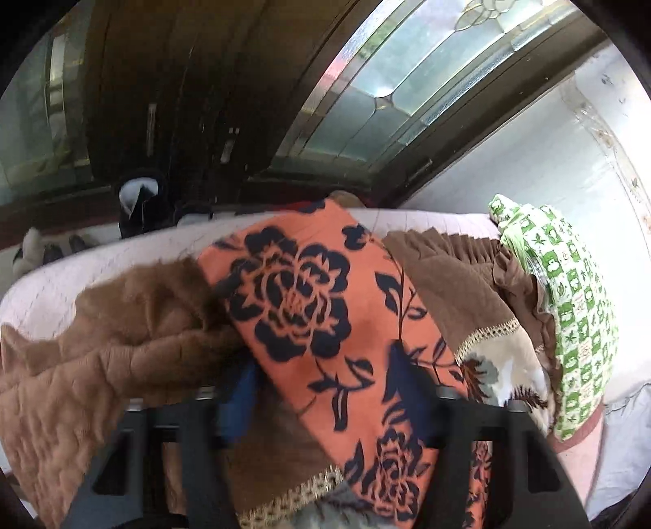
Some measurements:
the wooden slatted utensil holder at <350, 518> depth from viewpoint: no wooden slatted utensil holder visible
estimated depth of the spot at <349, 307>: 0.132 metres
lens-to-orange floral garment at <325, 325> distance: 0.119 metres
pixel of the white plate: not in this picture
